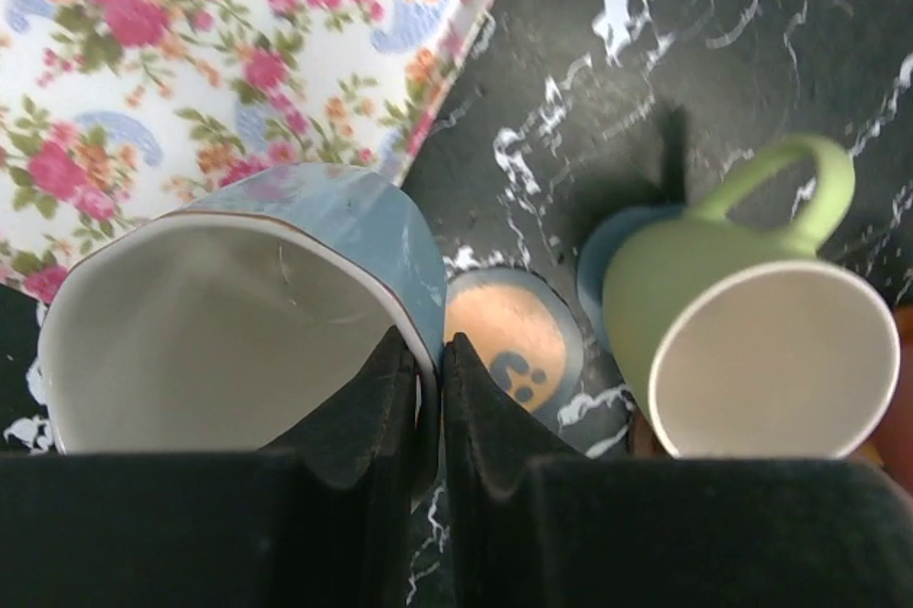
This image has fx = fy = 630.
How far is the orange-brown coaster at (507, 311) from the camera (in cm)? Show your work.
Real size ~ 8.3 cm
Edges: (458, 277), (577, 384)
Size in pixels = sqrt((577 - 458)**2 + (384 - 277)**2) = 160 px
Distance = focal length * real size / size in pixels = 630 * 8.3 / 160 = 32.7 cm
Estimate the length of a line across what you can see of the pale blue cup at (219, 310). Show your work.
Real size ~ 7.5 cm
Edges: (58, 291), (442, 337)
Size in pixels = sqrt((442 - 58)**2 + (337 - 291)**2) = 387 px
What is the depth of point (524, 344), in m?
0.31
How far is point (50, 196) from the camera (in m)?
0.28
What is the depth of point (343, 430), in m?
0.09
